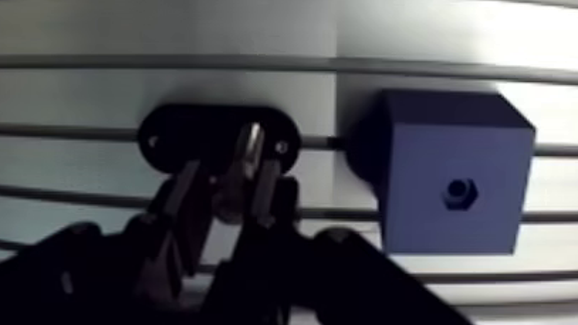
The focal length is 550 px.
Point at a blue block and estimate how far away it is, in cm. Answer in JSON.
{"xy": [440, 145], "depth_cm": 26.8}
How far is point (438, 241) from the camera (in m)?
0.285
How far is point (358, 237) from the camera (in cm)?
12.9
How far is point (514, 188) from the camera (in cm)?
27.4
